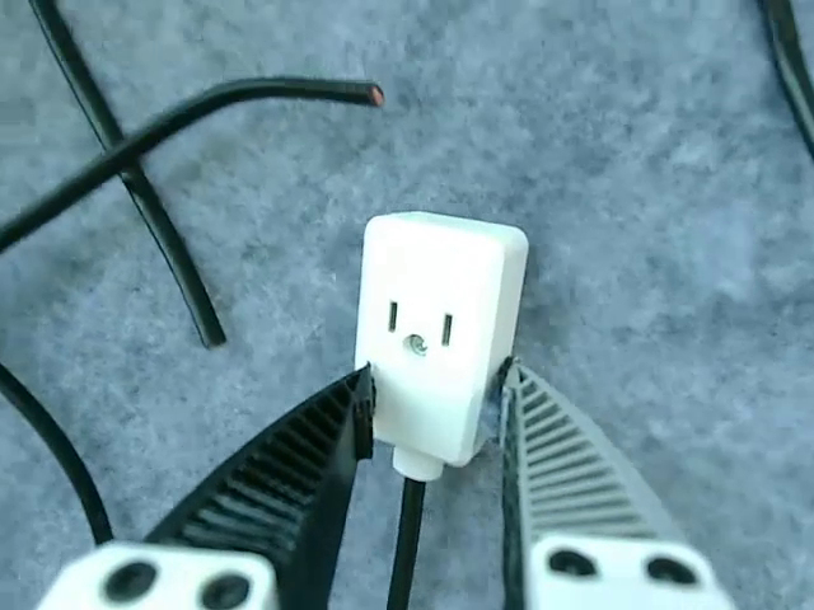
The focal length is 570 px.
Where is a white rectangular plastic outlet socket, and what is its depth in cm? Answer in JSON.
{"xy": [439, 299], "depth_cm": 12.3}
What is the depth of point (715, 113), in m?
0.120
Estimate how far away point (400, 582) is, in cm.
14.7
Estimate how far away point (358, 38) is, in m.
0.131
